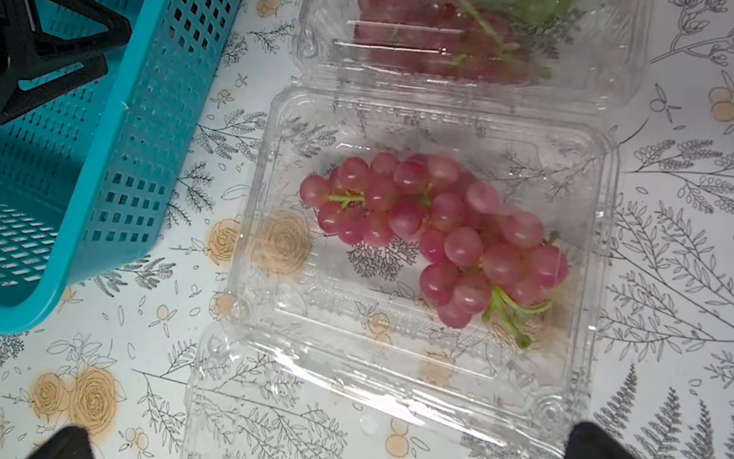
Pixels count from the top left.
Find which of the point at x=53, y=336 and the point at x=730, y=264 lies farther from the camera.

The point at x=53, y=336.

Checking: how far is the point at x=458, y=199 from my camera right now? Report lengths in mm.

254 mm.

dist the point at x=53, y=336 to the point at x=730, y=264? Report lengths in mm.

424 mm.

